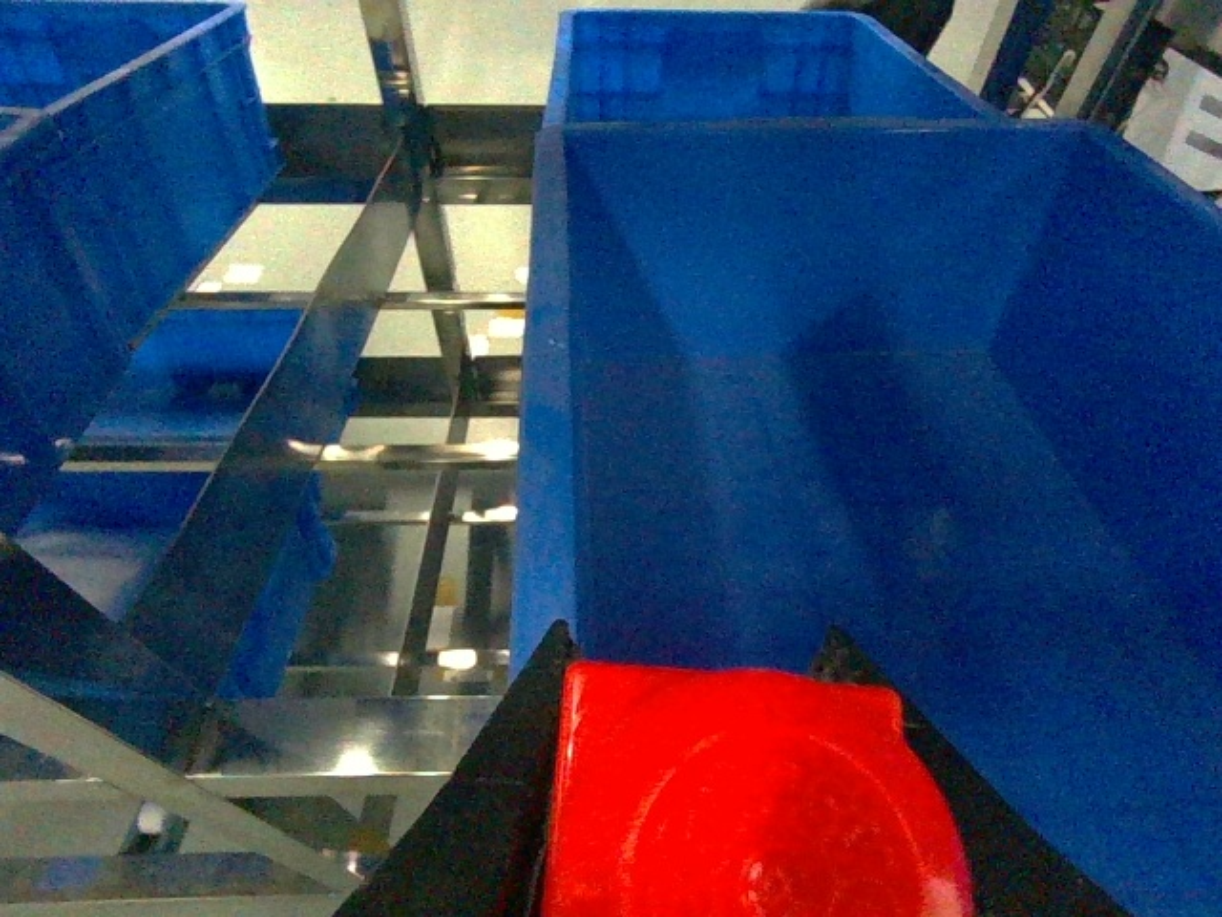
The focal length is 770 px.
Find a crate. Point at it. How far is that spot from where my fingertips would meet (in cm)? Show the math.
Where the fingertips would meet: pixel (691, 646), depth ≈ 10.1 cm
Crate: pixel (638, 65), depth ≈ 83.4 cm
Ahead = object depth - fingertip depth = 83.4 - 10.1 = 73.3 cm
Right of the fingertips ≈ 0.8 cm
Down from the fingertips ≈ -47.1 cm
Straight-line distance = √(ahead² + right² + down²) = √(73.3² + 0.8² + (-47.1)²) = 87.1 cm
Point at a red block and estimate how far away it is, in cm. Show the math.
Pixel: (718, 793)
Opposite edges: (554, 789), (936, 789)
Apparent span = 936 - 554 = 382 px
Actual span ≈ 3.2 cm
Distance = focal length × actual span / apparent span = 770 × 3.2 / 382 = 6.5 cm
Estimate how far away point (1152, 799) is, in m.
0.34
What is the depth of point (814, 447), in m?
0.51
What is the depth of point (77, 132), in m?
0.51
